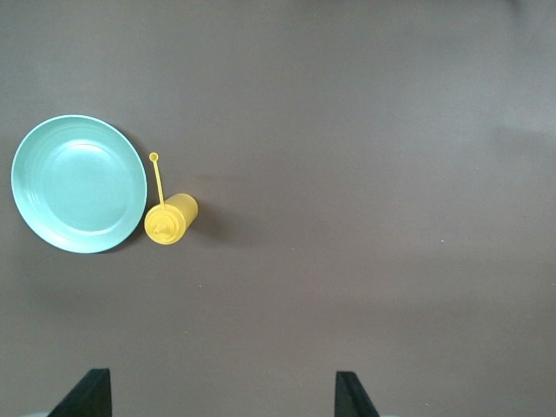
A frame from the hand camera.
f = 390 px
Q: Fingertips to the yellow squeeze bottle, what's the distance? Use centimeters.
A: ~29.8 cm
